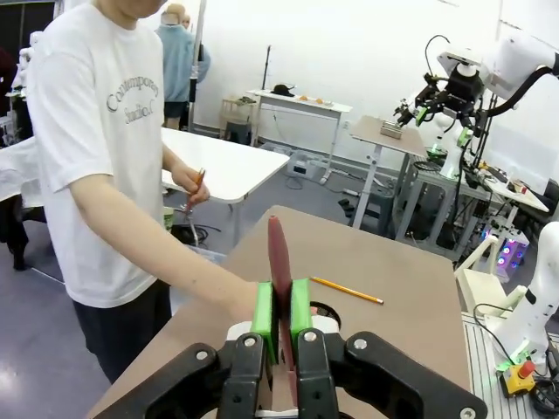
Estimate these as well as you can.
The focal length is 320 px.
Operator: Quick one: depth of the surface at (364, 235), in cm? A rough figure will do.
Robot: 95 centimetres
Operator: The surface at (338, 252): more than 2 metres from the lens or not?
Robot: no
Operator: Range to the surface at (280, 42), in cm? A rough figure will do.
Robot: 373 centimetres
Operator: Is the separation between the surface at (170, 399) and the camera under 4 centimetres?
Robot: no
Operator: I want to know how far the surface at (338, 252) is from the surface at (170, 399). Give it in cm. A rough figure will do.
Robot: 79 centimetres
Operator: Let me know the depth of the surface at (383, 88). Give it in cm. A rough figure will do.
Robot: 362 centimetres
